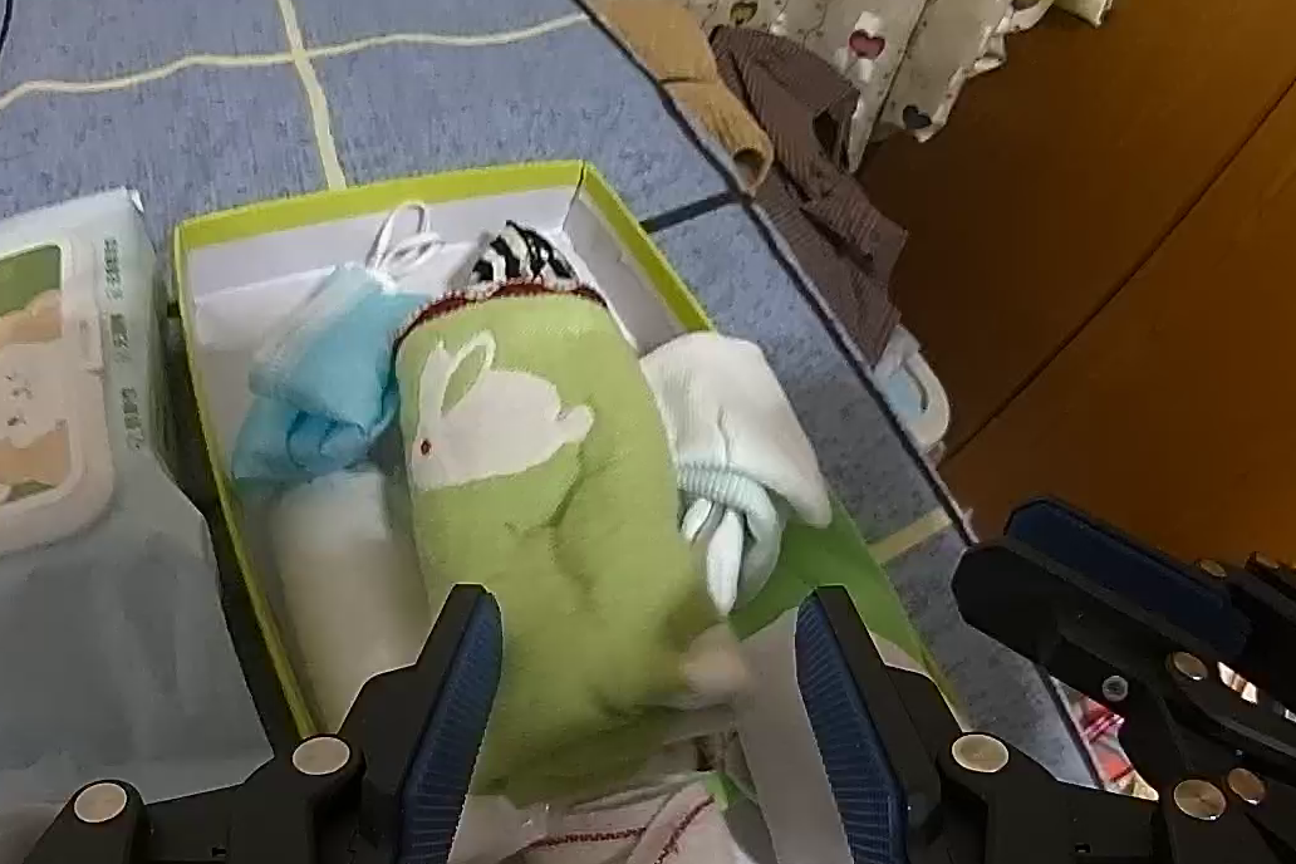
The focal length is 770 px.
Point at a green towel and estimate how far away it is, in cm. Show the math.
Location: (531, 420)
Edges: (422, 567), (675, 507)
Apparent size = sqrt((675 - 422)^2 + (567 - 507)^2) = 260 px
Real size ≈ 5.1 cm
Distance from the camera = focal length * real size / apparent size = 770 * 5.1 / 260 = 15.1 cm
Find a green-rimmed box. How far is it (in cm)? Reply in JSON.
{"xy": [245, 266], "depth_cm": 22.5}
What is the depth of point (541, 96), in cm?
34.1
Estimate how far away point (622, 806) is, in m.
0.143
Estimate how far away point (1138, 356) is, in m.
0.777
